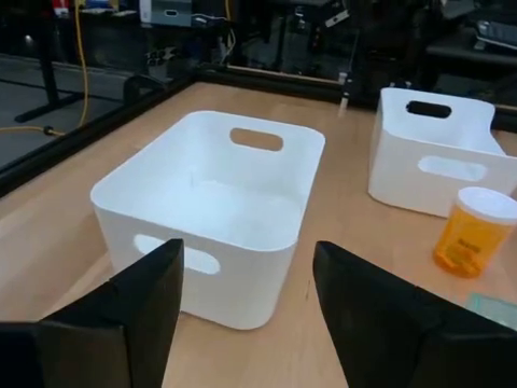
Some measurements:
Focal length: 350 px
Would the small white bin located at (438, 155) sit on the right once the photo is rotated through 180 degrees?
No

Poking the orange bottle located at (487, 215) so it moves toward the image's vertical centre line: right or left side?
Right

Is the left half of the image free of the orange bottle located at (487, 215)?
Yes

